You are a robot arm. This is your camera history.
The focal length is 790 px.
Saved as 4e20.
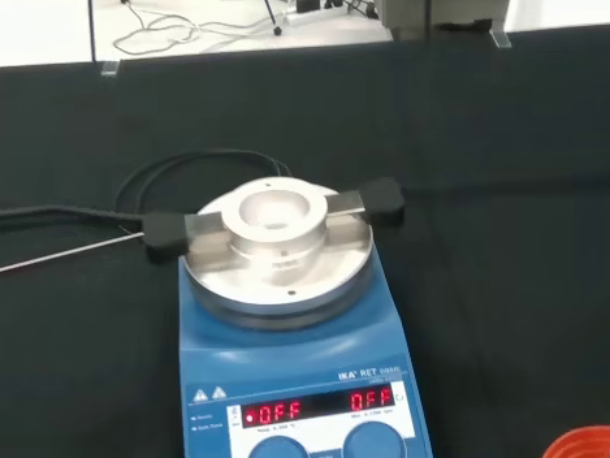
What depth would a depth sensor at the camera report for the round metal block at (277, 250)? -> about 555 millimeters
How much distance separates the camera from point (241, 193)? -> about 597 millimeters
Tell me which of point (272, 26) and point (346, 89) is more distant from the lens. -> point (272, 26)
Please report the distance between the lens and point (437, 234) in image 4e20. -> about 729 millimeters
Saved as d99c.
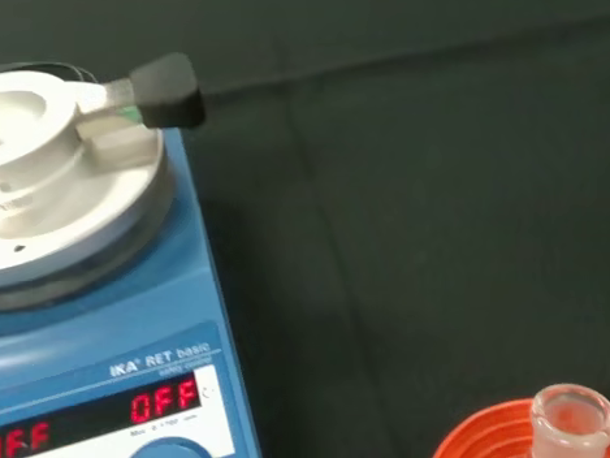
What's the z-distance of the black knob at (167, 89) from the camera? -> about 379 millimeters
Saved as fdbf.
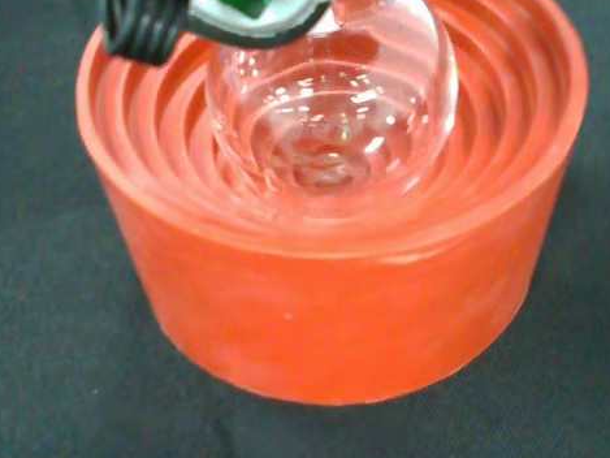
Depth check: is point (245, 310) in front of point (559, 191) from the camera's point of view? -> yes
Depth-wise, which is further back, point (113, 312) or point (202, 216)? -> point (113, 312)
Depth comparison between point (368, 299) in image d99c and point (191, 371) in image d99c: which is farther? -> point (368, 299) in image d99c
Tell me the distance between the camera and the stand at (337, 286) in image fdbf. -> about 129 millimeters
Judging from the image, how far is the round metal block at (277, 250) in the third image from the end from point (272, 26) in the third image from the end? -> about 2348 millimeters
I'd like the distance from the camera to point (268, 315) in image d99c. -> about 422 millimeters
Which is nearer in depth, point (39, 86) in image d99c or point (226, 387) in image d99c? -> point (226, 387) in image d99c
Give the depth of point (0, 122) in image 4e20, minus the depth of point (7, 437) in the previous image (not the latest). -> 588 millimeters
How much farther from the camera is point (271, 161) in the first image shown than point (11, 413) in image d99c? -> 503 millimeters
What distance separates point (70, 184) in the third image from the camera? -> about 204 millimeters
